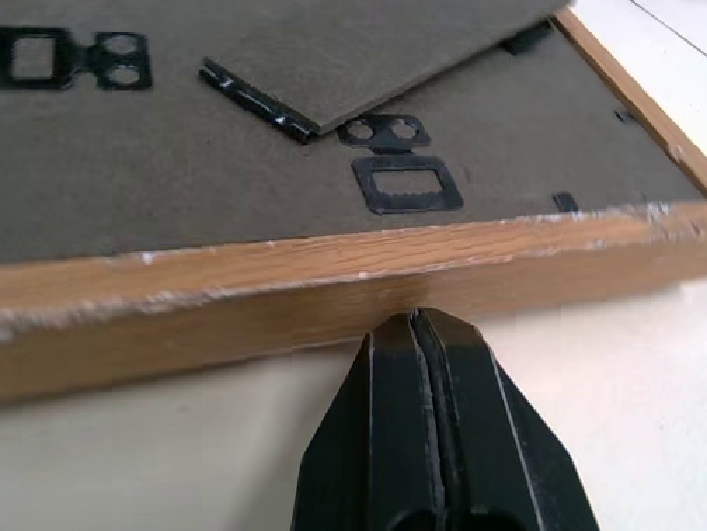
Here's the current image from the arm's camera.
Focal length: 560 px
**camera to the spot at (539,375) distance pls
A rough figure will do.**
116mm

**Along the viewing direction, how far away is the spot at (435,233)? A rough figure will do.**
95mm

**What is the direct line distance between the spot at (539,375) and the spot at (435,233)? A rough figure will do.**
43mm

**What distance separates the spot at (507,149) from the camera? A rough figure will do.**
127mm

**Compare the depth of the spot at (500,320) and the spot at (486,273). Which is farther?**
the spot at (500,320)

